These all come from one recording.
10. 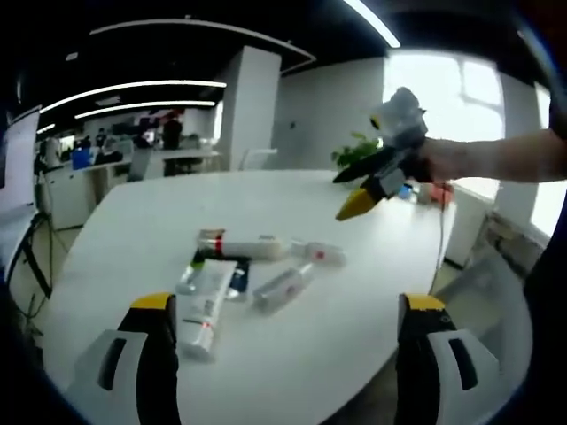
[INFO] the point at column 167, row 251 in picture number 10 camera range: 34 cm
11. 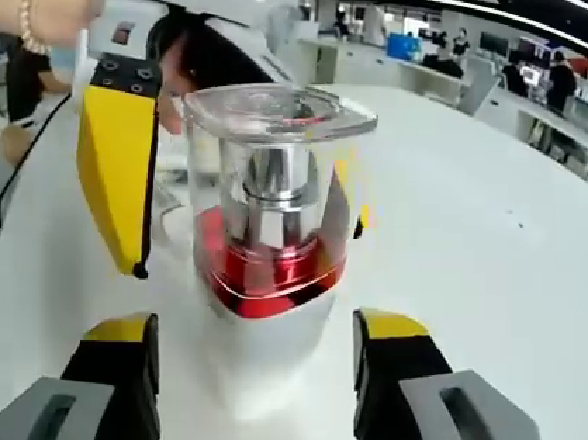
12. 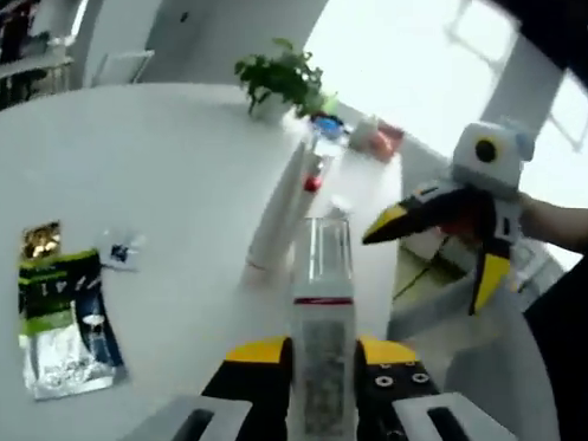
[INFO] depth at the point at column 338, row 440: 8 cm
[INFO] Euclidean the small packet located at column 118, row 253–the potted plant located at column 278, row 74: 82 cm
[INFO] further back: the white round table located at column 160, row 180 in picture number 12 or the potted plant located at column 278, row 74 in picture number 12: the potted plant
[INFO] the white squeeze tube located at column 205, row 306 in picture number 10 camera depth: 21 cm
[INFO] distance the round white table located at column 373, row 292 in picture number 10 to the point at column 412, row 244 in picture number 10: 29 cm
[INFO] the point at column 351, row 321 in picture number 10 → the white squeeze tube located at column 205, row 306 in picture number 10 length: 21 cm
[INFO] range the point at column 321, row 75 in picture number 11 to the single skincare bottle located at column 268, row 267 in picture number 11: 406 cm
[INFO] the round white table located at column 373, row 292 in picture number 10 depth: 30 cm
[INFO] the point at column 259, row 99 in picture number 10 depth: 265 cm
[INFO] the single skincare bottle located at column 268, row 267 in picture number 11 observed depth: 7 cm
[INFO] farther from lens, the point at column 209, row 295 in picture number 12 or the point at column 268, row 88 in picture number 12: the point at column 268, row 88 in picture number 12
